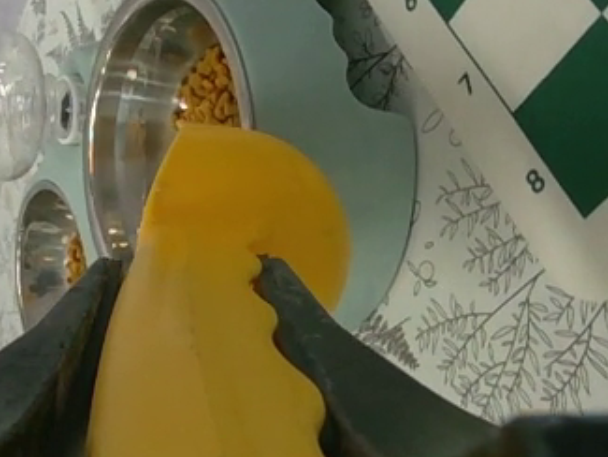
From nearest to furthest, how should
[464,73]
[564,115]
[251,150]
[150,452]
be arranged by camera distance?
[150,452] < [251,150] < [564,115] < [464,73]

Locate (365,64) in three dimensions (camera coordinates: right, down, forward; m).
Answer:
(0.021, -0.058, 0.287)

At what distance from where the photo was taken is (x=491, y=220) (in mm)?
249

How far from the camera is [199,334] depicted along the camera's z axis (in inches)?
3.89

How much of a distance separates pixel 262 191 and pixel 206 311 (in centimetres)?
6.3

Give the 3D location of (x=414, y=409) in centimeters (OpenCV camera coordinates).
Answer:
(1.0, 1.8, 8.3)

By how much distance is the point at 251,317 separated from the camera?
109 mm

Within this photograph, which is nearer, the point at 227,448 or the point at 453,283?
the point at 227,448

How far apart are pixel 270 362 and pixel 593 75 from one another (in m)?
0.155

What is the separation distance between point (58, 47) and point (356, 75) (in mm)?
315

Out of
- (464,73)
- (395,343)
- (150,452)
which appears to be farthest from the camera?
(395,343)

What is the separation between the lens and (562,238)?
22.9 centimetres

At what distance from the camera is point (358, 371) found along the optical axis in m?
0.094

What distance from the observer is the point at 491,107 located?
244mm

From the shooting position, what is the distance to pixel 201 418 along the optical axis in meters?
0.075

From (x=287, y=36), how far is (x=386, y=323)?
0.339 ft

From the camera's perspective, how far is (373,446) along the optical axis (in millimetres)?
70

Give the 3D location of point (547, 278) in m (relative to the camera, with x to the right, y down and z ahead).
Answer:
(0.066, 0.013, 0.234)

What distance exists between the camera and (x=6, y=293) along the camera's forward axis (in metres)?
0.664

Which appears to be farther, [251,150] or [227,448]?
[251,150]

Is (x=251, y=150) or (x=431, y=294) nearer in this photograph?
(x=251, y=150)

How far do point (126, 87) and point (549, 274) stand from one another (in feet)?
0.636

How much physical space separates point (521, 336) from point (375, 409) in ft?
0.558
